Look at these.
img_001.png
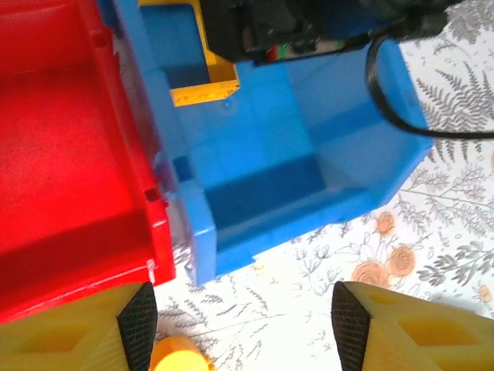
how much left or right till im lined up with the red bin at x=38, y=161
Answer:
14.0 centimetres left.
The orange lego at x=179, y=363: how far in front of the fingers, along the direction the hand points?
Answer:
7.8 centimetres.
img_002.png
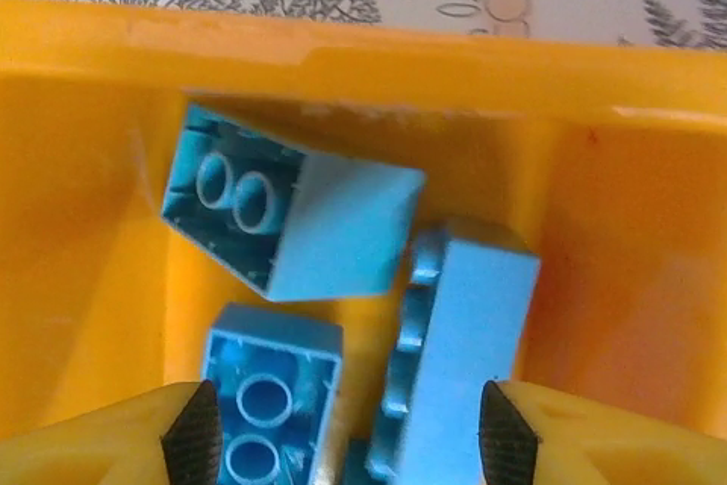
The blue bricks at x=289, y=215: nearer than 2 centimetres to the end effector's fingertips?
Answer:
No.
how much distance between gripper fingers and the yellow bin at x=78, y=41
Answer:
6.7 centimetres.
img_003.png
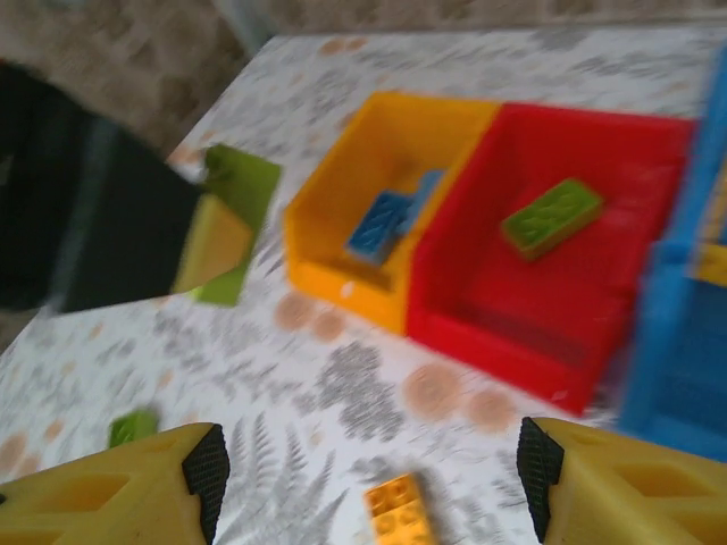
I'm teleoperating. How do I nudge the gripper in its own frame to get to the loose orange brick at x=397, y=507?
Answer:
1.8 centimetres right, then 16.7 centimetres down, then 10.9 centimetres forward.
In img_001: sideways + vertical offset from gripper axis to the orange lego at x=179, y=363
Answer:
4.0 centimetres left, then 13.8 centimetres down.
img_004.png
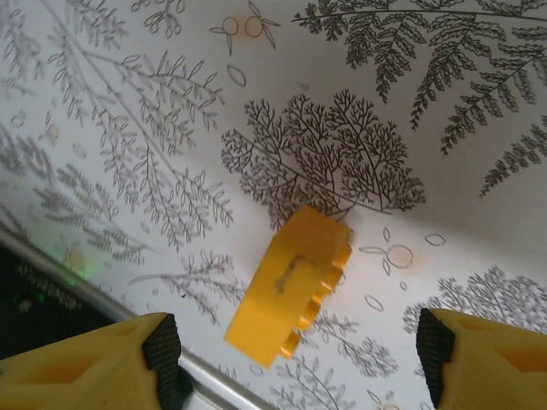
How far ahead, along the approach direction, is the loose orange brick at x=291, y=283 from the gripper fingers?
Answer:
1.7 centimetres.
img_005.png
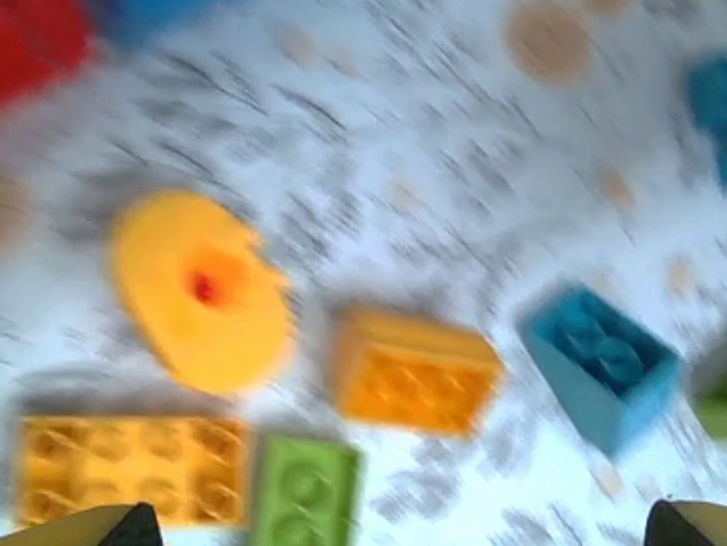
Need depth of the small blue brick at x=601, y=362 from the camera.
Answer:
27.9 centimetres.
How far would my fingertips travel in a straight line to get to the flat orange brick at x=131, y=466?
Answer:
15.4 centimetres.
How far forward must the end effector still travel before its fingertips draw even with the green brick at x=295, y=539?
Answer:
11.4 centimetres.
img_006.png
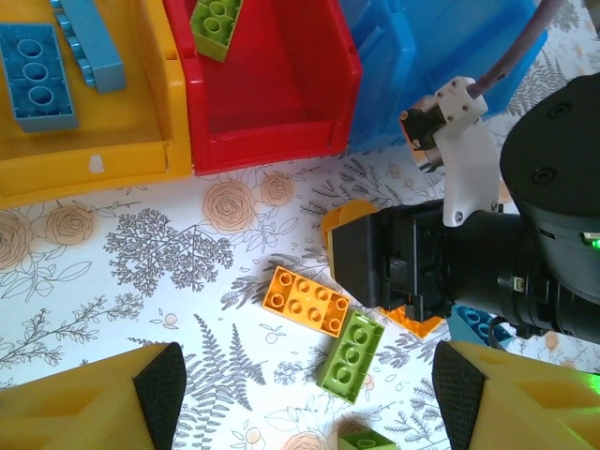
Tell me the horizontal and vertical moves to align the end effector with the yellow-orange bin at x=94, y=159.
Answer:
12.4 centimetres left, then 1.4 centimetres up.
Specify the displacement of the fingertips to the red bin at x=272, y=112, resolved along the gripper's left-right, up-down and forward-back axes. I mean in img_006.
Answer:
2.9 centimetres left, then 2.3 centimetres up, then 24.6 centimetres forward.
